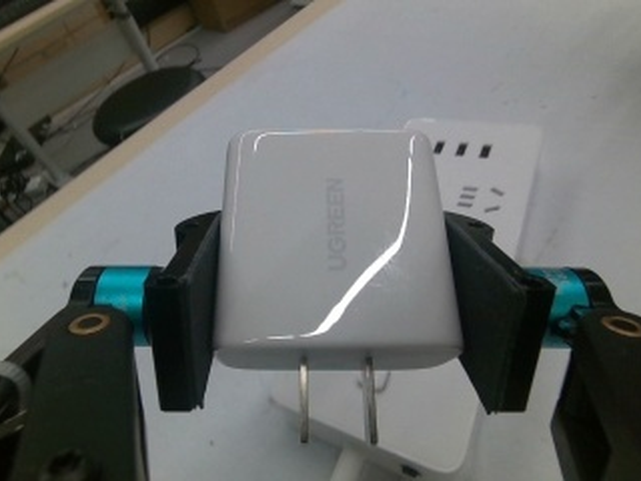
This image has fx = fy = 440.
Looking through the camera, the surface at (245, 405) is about 22.8 cm away.
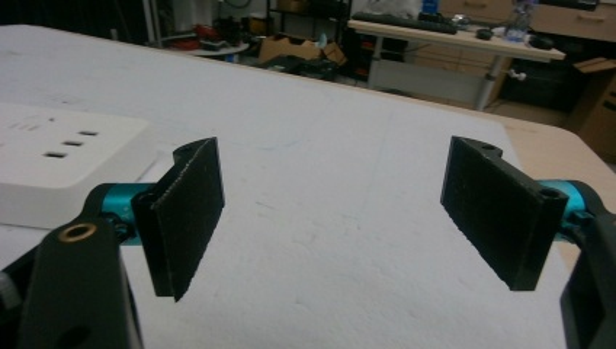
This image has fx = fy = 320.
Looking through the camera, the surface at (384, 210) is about 21.1 cm away.
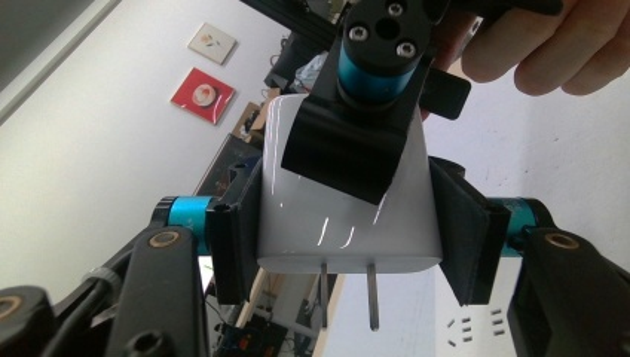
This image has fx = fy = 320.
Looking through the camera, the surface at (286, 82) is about 279.4 cm away.
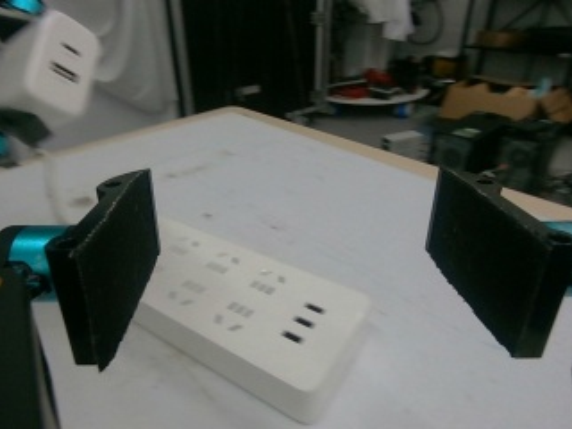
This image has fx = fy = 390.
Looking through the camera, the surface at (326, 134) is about 67.8 cm away.
